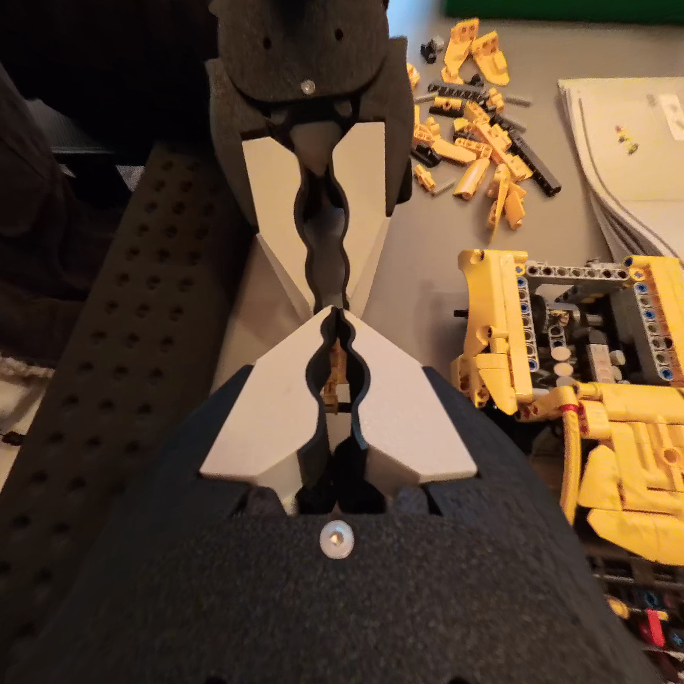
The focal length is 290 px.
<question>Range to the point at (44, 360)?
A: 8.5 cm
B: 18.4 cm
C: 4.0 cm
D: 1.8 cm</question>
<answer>B</answer>
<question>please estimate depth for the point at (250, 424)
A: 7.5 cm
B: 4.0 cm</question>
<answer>A</answer>
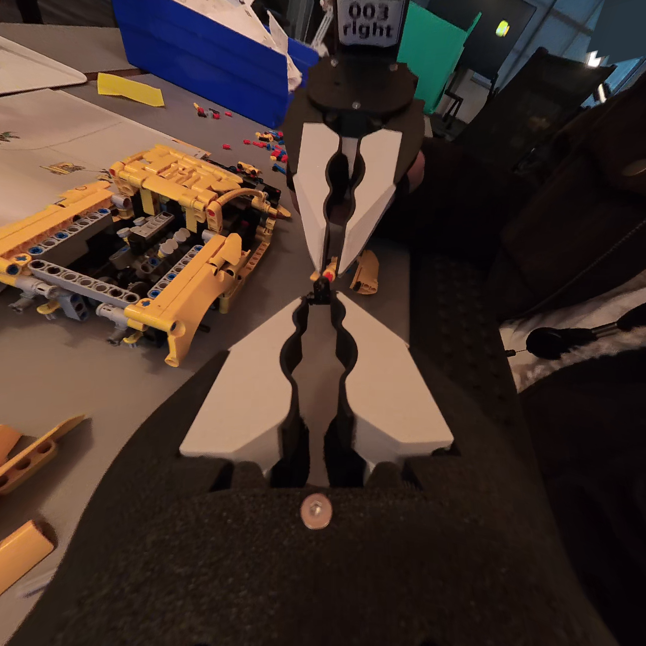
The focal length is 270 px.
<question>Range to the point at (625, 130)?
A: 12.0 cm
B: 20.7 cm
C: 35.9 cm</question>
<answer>B</answer>
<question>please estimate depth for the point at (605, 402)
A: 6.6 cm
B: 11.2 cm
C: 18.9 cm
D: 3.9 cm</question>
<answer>C</answer>
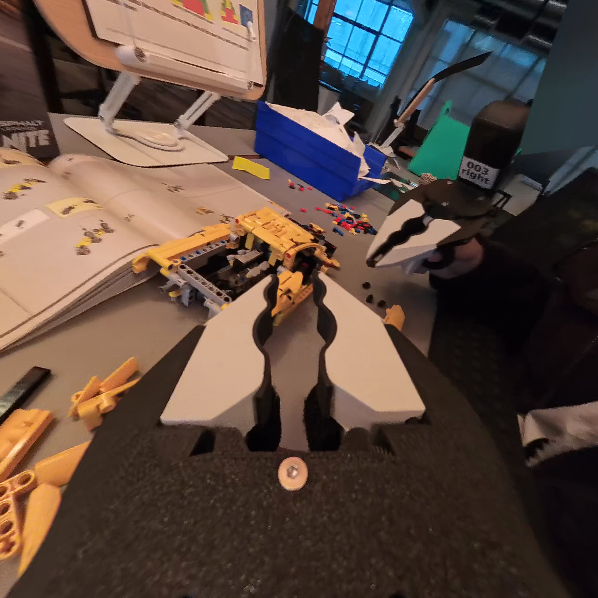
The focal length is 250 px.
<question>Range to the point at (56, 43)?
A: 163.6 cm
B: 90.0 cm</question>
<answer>A</answer>
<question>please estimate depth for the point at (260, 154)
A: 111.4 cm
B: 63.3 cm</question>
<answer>B</answer>
